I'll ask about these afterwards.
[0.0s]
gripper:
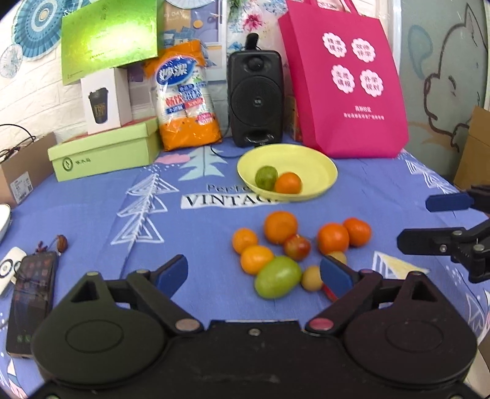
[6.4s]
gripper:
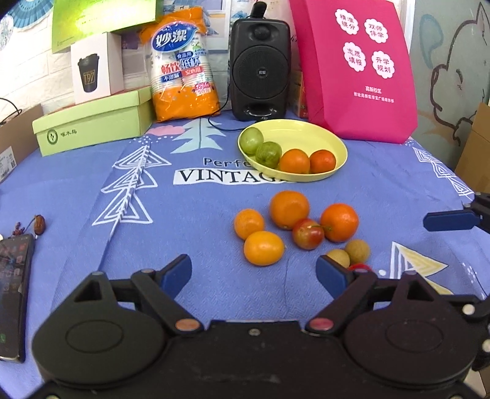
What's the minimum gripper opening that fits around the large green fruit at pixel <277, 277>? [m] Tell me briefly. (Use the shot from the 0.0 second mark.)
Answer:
0.048 metres
